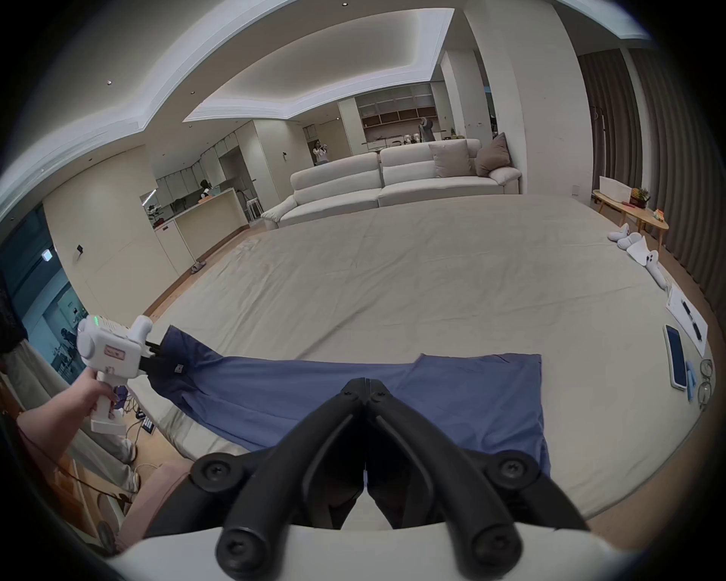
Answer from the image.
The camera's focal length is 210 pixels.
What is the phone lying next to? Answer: The phone is next to a pair of glasses.
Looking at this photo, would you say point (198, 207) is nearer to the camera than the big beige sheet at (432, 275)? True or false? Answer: False
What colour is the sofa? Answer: White
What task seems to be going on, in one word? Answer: Folding
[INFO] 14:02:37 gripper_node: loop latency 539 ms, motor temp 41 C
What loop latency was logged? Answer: 539 ms
